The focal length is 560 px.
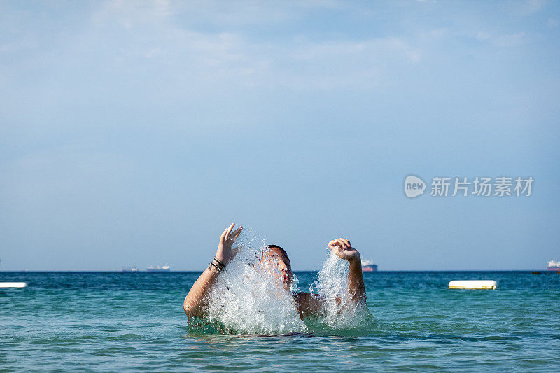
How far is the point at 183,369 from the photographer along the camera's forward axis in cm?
550

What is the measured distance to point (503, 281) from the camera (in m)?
60.0

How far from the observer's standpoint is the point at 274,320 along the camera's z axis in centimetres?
790

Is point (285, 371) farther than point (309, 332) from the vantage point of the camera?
No

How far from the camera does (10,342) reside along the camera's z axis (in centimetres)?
766

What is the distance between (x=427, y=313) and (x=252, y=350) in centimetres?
810

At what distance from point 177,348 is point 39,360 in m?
1.56

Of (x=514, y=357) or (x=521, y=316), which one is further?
(x=521, y=316)

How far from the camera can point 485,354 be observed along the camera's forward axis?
6449mm

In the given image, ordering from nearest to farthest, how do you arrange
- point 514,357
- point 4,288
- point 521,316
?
1. point 514,357
2. point 521,316
3. point 4,288

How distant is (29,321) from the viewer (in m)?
10.9

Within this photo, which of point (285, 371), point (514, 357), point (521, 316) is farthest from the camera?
point (521, 316)

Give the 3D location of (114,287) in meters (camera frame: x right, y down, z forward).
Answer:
(-11.13, 6.82, 37.41)

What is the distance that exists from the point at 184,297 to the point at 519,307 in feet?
43.5

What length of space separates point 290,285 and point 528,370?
322 cm

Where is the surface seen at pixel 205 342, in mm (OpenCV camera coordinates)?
(-971, 2033, 7246)

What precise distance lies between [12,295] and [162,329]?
17.0m

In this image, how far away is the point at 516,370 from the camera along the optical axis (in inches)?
218

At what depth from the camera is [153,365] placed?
5.72 meters

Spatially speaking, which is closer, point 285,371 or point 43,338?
point 285,371

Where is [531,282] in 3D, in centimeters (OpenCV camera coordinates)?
(2531, 965, 5597)

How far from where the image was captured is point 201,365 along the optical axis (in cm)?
566

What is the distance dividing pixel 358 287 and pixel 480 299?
14773 millimetres
